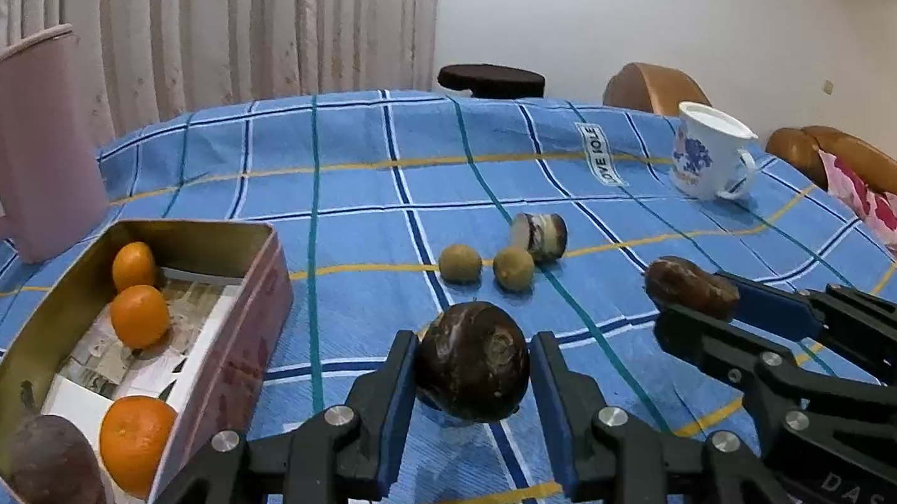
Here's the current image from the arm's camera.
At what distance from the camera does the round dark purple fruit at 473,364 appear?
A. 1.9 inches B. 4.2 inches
B
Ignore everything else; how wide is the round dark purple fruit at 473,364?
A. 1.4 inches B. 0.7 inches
A
